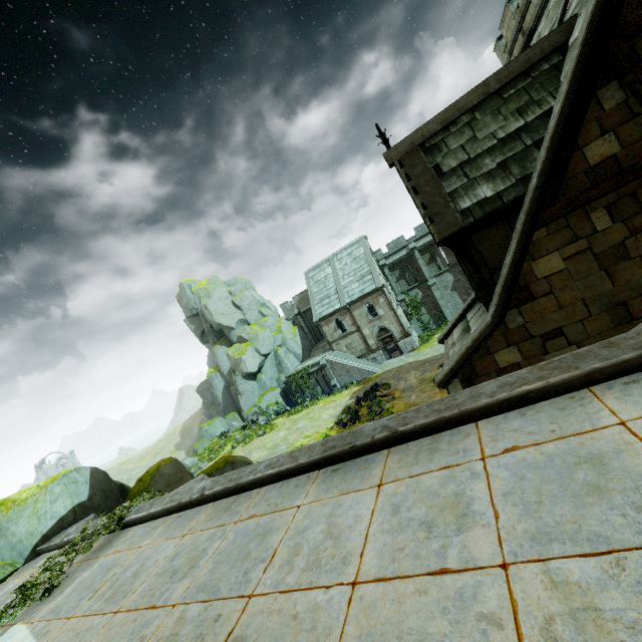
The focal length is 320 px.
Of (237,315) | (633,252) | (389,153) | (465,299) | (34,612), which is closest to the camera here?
(34,612)

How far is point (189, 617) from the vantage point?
360cm

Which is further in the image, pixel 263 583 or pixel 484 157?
pixel 484 157

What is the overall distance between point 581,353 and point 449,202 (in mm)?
5589

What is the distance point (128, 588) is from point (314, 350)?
1402 inches

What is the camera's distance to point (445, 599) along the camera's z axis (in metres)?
2.35

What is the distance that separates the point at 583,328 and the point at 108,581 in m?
10.7

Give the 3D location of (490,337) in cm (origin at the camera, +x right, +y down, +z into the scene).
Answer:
(415, 41, 788)

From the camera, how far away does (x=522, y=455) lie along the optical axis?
3.29m

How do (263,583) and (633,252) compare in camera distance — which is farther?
(633,252)

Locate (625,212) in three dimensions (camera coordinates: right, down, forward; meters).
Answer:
(6.33, -2.26, 6.67)

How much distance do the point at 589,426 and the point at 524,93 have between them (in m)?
8.71

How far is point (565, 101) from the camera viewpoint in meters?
6.43

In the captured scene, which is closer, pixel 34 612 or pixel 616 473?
pixel 616 473

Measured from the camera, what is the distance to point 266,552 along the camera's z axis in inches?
157

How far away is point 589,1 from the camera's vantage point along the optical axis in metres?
6.36

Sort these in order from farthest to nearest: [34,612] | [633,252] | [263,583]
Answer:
1. [633,252]
2. [34,612]
3. [263,583]

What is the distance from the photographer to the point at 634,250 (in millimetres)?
6746

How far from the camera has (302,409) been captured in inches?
1188

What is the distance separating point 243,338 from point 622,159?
36.5 meters

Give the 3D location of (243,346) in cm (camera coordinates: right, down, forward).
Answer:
(-933, 307, 3853)

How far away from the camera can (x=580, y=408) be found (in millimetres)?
3498

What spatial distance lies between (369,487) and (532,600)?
88.0 inches
